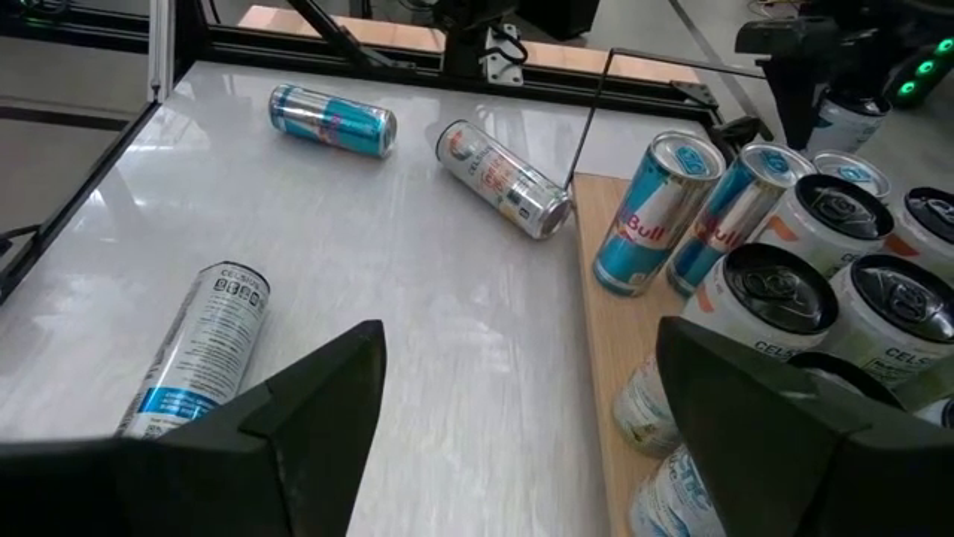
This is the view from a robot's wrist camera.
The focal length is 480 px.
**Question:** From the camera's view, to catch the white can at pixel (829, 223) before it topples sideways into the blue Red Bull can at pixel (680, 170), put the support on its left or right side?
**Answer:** left

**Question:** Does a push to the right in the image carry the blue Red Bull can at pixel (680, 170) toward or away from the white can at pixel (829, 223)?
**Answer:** toward

